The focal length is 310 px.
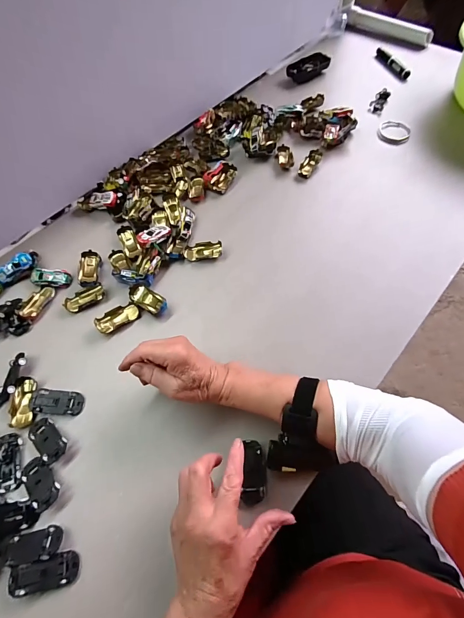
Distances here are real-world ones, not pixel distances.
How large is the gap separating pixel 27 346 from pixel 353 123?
70.2 centimetres

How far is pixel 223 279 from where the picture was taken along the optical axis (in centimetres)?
50.6

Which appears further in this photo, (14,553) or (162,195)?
(162,195)

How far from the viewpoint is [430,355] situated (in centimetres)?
114.5

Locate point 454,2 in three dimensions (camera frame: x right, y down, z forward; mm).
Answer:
(696, -957, 983)

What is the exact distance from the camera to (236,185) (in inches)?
23.59

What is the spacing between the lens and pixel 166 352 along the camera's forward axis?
0.342 m

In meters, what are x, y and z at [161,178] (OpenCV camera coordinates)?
(-0.136, -0.251, 0.604)

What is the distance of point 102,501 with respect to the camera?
0.370 metres

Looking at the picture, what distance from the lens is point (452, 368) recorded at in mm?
1134

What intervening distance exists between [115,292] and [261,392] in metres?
0.289

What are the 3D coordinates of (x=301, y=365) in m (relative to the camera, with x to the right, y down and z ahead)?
(0.102, 0.083, 0.463)

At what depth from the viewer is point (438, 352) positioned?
3.797ft

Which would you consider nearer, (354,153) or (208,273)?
(208,273)

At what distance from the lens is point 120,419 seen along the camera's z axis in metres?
0.410

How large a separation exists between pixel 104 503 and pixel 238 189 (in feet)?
1.750

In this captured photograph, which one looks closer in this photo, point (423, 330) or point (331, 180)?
point (331, 180)

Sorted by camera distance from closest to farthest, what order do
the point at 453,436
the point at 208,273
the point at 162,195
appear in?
the point at 453,436 → the point at 208,273 → the point at 162,195

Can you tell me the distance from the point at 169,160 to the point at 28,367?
17.46 inches

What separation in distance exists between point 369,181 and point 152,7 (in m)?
0.614

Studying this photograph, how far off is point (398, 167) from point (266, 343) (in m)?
0.403

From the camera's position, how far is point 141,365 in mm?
352

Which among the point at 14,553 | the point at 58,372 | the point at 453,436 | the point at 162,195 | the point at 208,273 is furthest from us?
the point at 162,195
